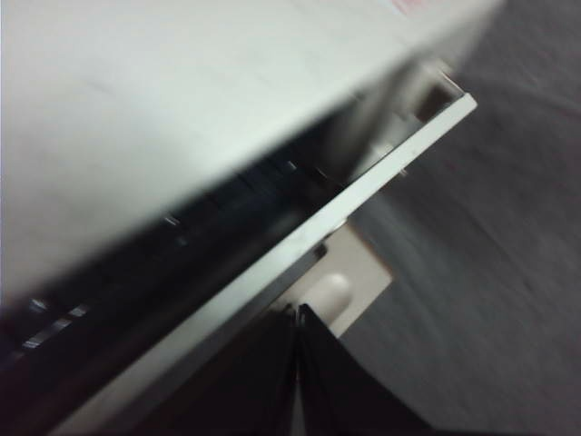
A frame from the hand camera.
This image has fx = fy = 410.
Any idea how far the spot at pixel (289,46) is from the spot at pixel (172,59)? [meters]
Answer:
About 0.042 m.
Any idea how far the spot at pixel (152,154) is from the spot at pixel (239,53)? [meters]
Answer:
About 0.052 m.
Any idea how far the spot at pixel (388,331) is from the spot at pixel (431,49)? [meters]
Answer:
About 0.209 m.
